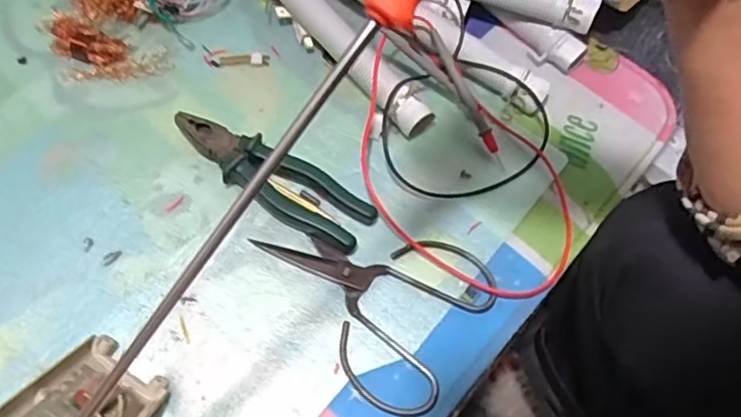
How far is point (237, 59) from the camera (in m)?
0.618
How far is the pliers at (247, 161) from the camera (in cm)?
54.2
